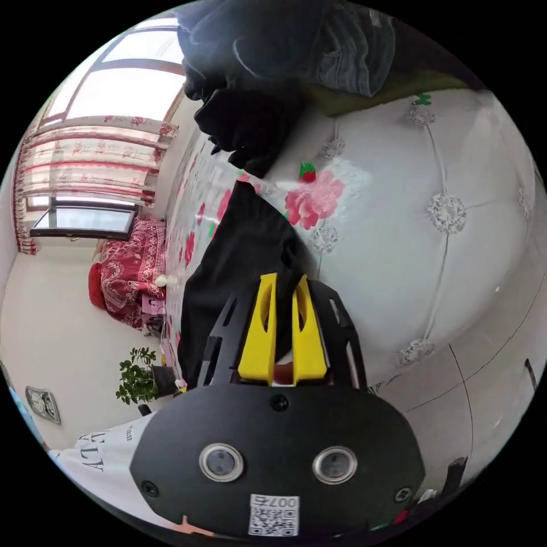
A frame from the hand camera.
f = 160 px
Query: Can you measure pixel <151, 163> to pixel <405, 375>? [meters] No need to be exact. Answer in a sentence.
Result: I get 2.33 m.
Query: From the camera, how far is pixel <151, 163>? [meters] No need to be exact. Tell me briefly.
Result: About 1.19 m.
Query: How far away does pixel <170, 168> sit from the point where this was shot? [meters] No need to be exact. Answer in a sentence.
Result: It's 1.37 m away.
Query: ok so pixel <405, 375> and pixel <159, 388>, which one is further away from the camera in this shot
Answer in a sentence.
Result: The farther one is pixel <159, 388>.
